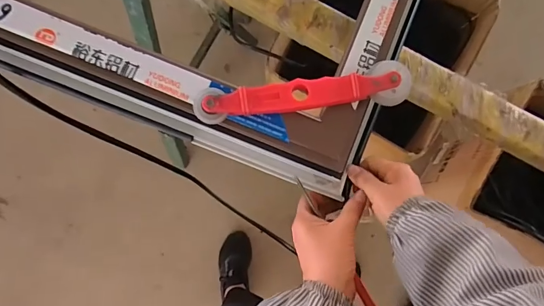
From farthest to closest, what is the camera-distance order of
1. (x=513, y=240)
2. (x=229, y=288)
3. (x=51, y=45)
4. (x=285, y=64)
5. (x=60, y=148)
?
(x=60, y=148) → (x=229, y=288) → (x=285, y=64) → (x=513, y=240) → (x=51, y=45)

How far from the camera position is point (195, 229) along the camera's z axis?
1.357m

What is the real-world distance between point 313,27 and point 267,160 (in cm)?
17.1

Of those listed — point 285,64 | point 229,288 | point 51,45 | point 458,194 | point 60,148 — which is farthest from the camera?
point 60,148

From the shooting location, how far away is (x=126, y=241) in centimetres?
134.1

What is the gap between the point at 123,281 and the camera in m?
1.360

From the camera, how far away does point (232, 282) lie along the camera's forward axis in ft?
3.771

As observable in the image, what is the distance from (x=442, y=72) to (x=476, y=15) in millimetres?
737

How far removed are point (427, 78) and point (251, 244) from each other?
91.0cm

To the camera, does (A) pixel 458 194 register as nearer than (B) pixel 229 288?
Yes

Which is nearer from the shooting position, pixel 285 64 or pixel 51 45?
pixel 51 45

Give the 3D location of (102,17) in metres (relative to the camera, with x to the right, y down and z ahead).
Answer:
(-0.685, -0.550, 1.588)

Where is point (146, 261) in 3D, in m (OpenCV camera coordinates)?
(-0.444, 0.389, 1.357)

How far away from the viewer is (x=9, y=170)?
1.268 m

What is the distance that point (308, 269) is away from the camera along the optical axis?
14.06 inches

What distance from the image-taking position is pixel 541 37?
1.387 metres

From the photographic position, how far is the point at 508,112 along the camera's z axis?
426 mm

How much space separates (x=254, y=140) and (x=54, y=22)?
0.694ft

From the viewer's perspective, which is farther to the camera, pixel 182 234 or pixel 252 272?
pixel 182 234

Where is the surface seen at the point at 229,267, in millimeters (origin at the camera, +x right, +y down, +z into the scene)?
(-134, 370, 1197)

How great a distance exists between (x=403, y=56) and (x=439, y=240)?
230mm

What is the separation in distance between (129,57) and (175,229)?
3.478 feet

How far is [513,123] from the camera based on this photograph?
0.427 metres
